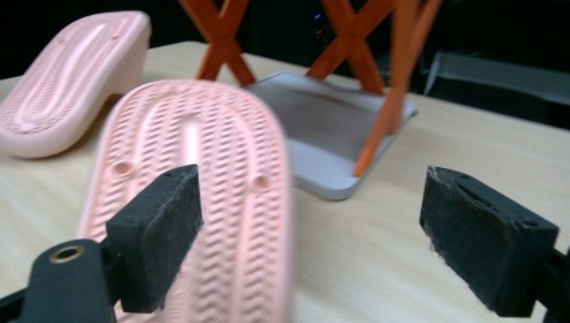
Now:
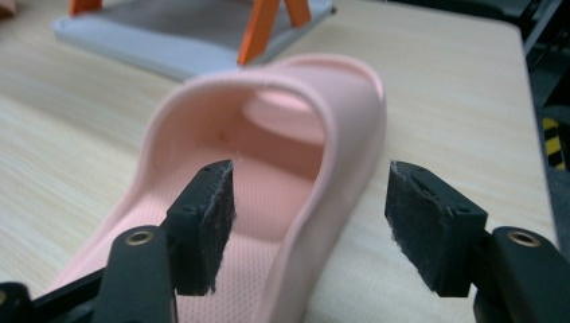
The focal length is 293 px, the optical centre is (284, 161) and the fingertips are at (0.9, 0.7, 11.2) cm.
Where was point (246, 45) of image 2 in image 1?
[364, 160]
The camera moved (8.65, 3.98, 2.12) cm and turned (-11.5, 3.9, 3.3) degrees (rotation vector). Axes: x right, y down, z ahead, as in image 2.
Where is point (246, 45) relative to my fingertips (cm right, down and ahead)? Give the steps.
Match in image 1: (364, 160)
Lens distortion: small
With the camera's turn undone = (364, 160) rotated by (11.5, -3.9, -3.3) degrees = (343, 97)
Shift in x = 343 − 246 = 97 px
Pixels from centre = 343 − 284 = 59 px
Depth = (focal length × move right − pixels from centre × move ahead) / shift = (293 × 8.65 − 59 × 2.12) / 97 = (2534.45 − 125.08) / 97 = 2409.37 / 97 = 24.8 cm
Right of the camera = (x − centre x) × depth / focal length = (246 − 284) × 24.8 / 293 = -3.2 cm
Down from the camera = (y − centre y) × depth / focal length = (45 − 161) × 24.8 / 293 = -9.8 cm
Offset = (right, down, depth) − fingertips = (-3.2, -9.8, 24.8) − (0.9, 0.7, 11.2) = (-4.1, -10.5, 13.6) cm
Between the fingers? no
